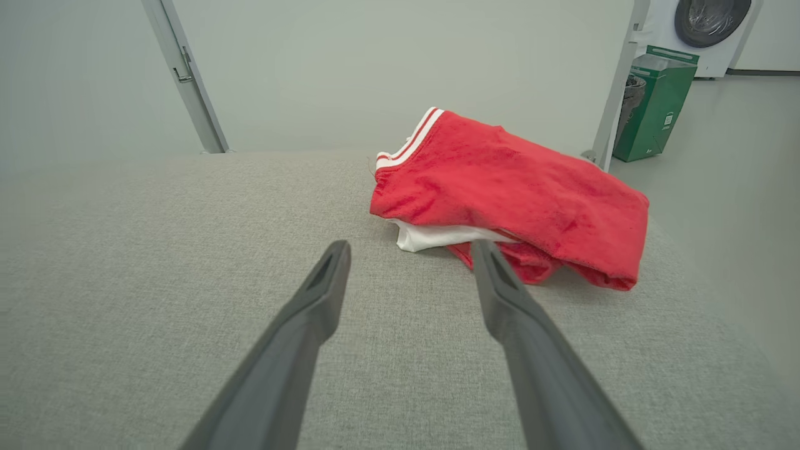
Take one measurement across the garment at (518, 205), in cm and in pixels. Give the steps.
Actual span: about 20.3 cm
Edges: (375, 166), (645, 240)
Span in the image = sqrt((645 - 375)^2 + (240 - 166)^2) = 280 px
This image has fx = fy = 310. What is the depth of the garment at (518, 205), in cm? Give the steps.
Depth = focal length * actual span / span in the image = 310 * 20.3 / 280 = 22.5 cm
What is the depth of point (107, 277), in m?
0.257
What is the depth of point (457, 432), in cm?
16.2
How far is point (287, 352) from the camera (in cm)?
6.7
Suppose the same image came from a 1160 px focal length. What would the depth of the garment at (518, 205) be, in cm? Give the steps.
Depth = focal length * actual span / span in the image = 1160 * 20.3 / 280 = 84.1 cm
